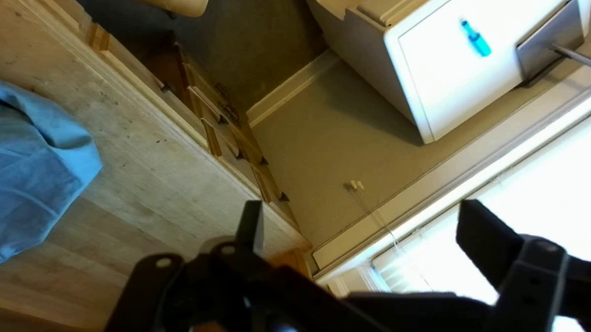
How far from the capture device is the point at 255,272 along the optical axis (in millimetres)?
99

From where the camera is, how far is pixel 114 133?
0.55m

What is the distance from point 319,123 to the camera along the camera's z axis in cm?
120.5

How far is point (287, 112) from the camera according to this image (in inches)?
52.01

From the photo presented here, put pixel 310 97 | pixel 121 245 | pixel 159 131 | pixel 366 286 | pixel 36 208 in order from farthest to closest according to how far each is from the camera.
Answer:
pixel 310 97 → pixel 366 286 → pixel 121 245 → pixel 159 131 → pixel 36 208

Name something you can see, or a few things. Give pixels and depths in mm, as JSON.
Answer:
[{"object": "desktop", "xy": [138, 183], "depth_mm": 612}, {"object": "cloth", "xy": [25, 178], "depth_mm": 442}]

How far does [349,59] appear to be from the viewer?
1.17 metres

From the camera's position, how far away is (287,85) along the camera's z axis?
1.39 meters

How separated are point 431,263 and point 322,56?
2.880ft

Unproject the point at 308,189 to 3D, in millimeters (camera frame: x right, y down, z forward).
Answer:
(39, 69, 1060)

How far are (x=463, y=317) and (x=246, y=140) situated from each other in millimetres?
939

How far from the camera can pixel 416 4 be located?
707 mm

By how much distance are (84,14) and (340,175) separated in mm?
711

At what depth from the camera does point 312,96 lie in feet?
4.29

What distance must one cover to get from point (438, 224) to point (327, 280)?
0.953 feet

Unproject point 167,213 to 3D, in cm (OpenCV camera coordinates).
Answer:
(-23.8, 8.8, 67.4)

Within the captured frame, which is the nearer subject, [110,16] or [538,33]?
[538,33]

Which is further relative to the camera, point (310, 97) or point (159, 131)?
point (310, 97)
